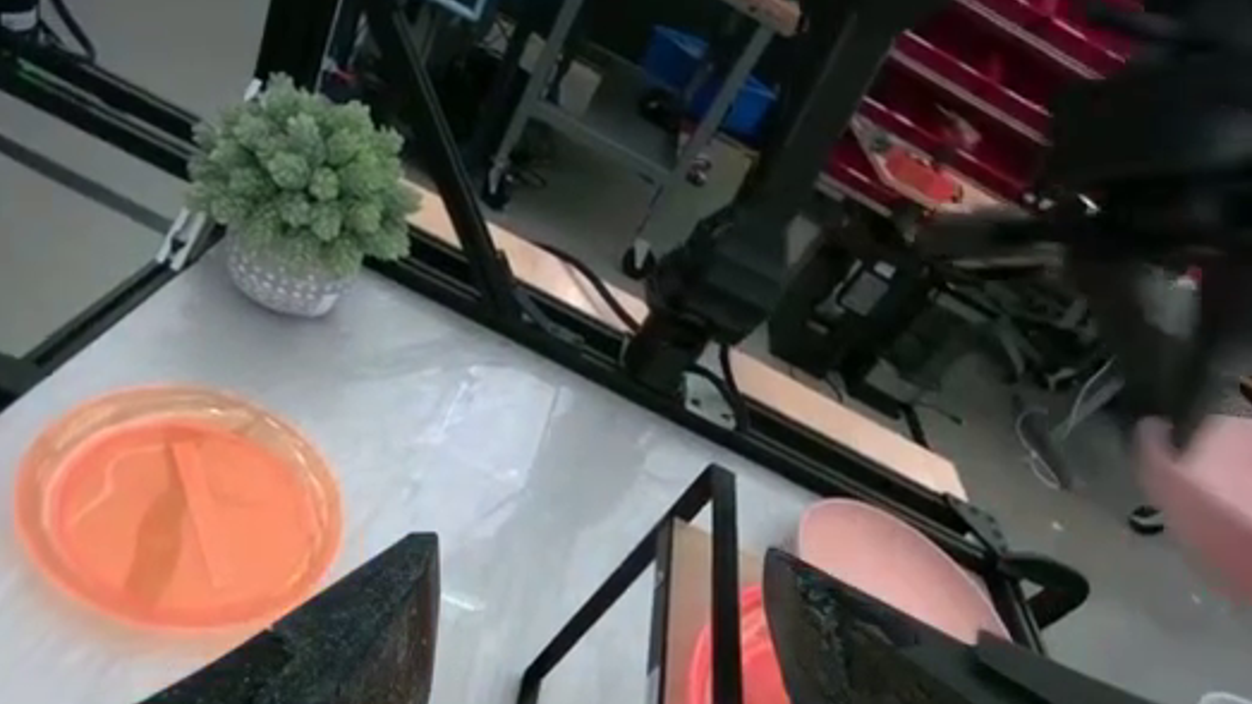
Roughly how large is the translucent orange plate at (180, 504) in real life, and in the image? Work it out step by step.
Physical size ≈ 15.3 cm
Edge pixels: (15, 506), (338, 506)
Apparent size = 338 - 15 = 323 px
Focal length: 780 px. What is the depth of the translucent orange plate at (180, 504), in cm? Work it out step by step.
Distance = focal length · physical size / apparent size = 780 · 15.3 / 323 = 36.9 cm
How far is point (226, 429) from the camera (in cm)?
43.6
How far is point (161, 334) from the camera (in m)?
0.48
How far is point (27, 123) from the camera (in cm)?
203.6
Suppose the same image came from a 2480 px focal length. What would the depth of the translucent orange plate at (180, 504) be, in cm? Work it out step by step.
Distance = focal length · physical size / apparent size = 2480 · 15.3 / 323 = 117.5 cm
